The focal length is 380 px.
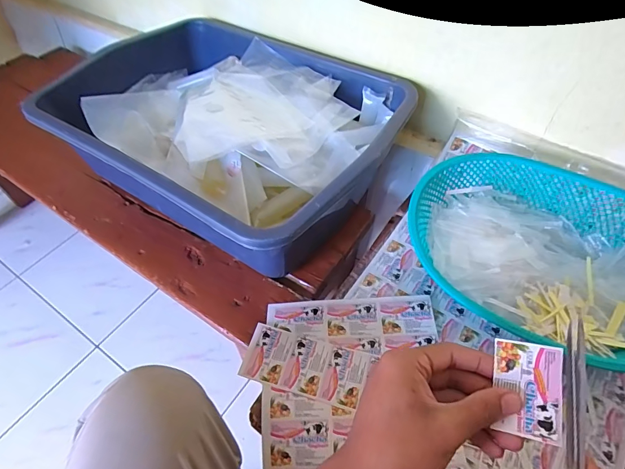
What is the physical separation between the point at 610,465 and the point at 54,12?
144.1cm

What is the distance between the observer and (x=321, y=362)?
1.461 feet

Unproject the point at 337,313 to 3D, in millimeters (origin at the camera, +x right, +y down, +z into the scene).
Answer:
(31, 99, 484)

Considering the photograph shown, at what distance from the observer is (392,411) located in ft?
0.84

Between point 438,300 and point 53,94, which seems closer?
point 438,300

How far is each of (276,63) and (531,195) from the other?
17.70 inches

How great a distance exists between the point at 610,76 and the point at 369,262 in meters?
0.36

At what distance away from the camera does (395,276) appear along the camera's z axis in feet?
1.69

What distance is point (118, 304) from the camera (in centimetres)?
84.5

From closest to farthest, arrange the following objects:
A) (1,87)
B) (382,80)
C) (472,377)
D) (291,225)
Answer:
1. (472,377)
2. (291,225)
3. (382,80)
4. (1,87)

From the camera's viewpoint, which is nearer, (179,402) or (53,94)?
(179,402)

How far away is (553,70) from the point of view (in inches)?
18.61

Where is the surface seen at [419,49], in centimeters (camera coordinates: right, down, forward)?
(15.4, -26.5, 55.1)

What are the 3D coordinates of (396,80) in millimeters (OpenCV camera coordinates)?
(127, -232, 576)

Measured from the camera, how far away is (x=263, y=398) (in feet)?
1.39

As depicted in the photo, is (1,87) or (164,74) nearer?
(164,74)

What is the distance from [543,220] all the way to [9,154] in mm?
1078

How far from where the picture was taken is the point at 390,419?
0.830 ft

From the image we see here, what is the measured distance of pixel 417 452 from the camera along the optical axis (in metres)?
0.24

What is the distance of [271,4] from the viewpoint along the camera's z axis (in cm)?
66.8

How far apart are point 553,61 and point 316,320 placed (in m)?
0.43

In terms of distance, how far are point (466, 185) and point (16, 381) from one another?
883 millimetres

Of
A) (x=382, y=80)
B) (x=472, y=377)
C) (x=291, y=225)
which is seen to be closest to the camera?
(x=472, y=377)
